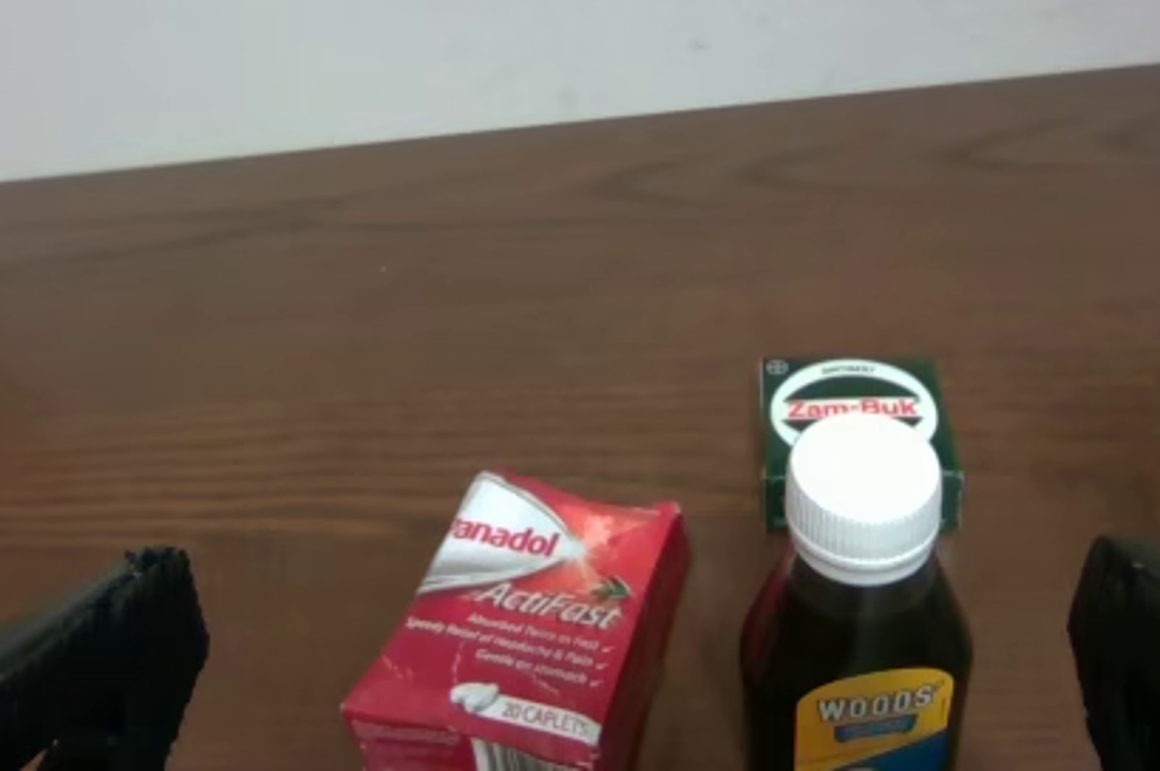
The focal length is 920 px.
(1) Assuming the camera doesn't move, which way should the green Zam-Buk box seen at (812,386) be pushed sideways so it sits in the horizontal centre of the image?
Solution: Left.
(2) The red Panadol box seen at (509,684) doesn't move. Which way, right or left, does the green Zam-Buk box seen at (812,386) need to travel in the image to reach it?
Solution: Left.
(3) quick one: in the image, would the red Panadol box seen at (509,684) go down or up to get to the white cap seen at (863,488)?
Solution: Up.
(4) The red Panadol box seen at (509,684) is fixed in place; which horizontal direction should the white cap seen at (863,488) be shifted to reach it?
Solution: Left.
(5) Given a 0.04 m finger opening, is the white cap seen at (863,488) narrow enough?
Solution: Yes.
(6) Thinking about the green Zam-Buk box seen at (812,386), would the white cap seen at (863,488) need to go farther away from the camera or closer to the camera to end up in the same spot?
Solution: Farther.
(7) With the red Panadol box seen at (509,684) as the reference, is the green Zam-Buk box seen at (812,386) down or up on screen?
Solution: Up.
